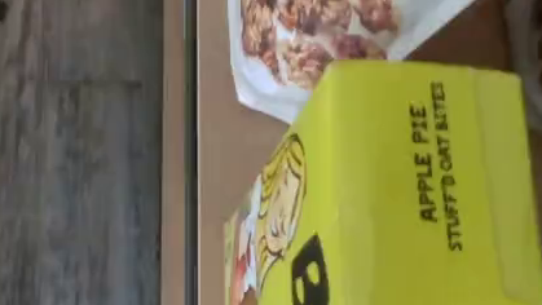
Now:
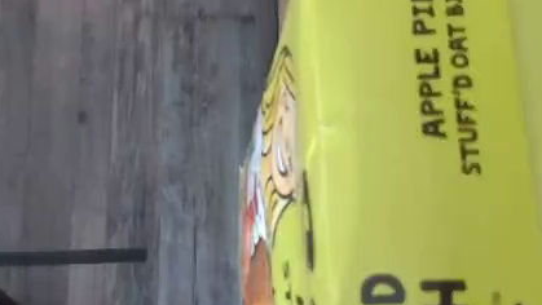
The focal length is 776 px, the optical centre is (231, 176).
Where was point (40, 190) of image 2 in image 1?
out of view
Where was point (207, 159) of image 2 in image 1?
[90, 225]
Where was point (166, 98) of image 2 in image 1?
[49, 164]
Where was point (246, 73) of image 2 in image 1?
[131, 138]
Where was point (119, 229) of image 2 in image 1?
out of view
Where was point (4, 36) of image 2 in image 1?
out of view
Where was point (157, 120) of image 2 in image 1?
[39, 186]
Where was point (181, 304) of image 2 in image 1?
out of view
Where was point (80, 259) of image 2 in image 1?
out of view
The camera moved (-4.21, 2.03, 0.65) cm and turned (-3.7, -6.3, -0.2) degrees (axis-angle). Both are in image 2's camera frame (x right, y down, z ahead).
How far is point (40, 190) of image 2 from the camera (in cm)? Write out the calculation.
Same point in image 1: out of view, so can't triangulate
Estimated depth ≈ 106.6 cm
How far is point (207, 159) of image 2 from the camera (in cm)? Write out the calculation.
Same point in image 1: (90, 225)
Lens distortion: small
With the camera's turn undone = (90, 225) rotated by (3.7, 6.3, 0.2) degrees = (177, 174)
Parallax in x = 177 − 207 = -30 px
Pixels from centre = 177 − 231 = -54 px
Depth = (focal length × move right − pixels from centre × move ahead) / parallax = (776 × (-4.21) − (-54) × 0.65) / (-30) = (-3266.96 − (-35.1)) / (-30) = -3231.86 / (-30) = 107.7 cm
